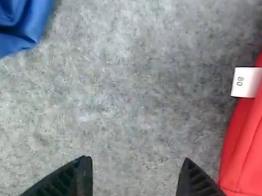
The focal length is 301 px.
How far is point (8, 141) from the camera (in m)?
0.18
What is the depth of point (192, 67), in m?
0.16
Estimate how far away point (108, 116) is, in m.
0.17
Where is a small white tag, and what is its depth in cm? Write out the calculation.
Position in the image: (247, 81)
Edge pixels: (247, 97), (250, 67)
Size in pixels = sqrt((250 - 247)^2 + (97 - 67)^2) = 30 px
True size ≈ 1.5 cm
Depth = focal length * true size / size in pixels = 301 * 1.5 / 30 = 15.1 cm
